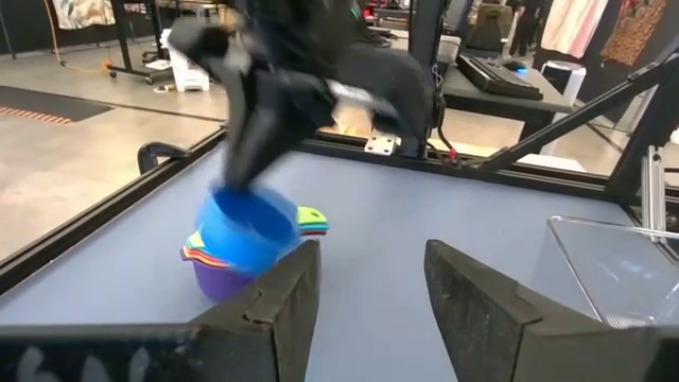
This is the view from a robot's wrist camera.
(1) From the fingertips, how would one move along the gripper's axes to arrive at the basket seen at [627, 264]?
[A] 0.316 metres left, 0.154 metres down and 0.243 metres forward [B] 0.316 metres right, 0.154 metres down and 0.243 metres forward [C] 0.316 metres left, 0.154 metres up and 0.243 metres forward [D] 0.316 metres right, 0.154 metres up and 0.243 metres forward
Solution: B
